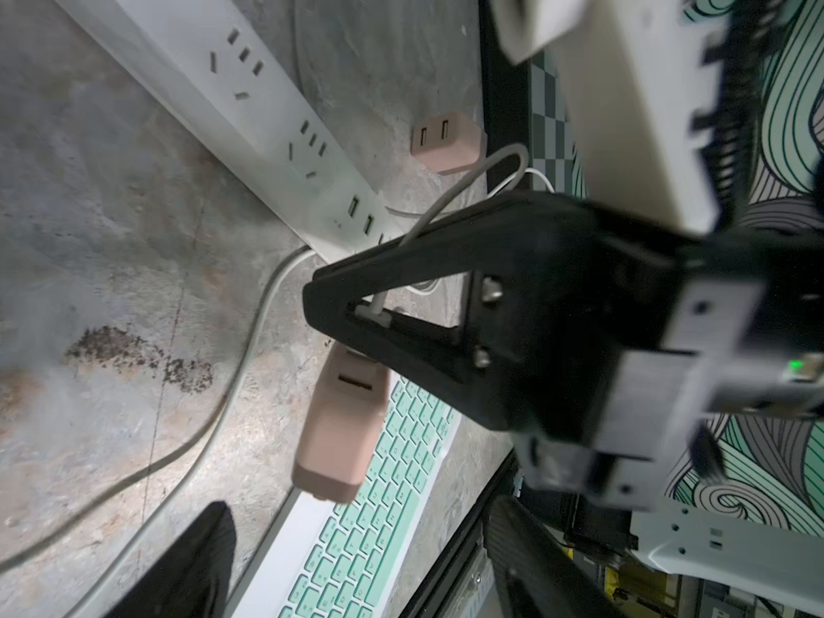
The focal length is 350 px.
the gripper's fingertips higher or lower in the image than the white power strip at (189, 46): lower
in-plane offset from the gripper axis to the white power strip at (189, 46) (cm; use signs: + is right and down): [-6.1, -11.3]
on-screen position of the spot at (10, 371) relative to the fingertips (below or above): above
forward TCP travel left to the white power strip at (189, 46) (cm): 8.9
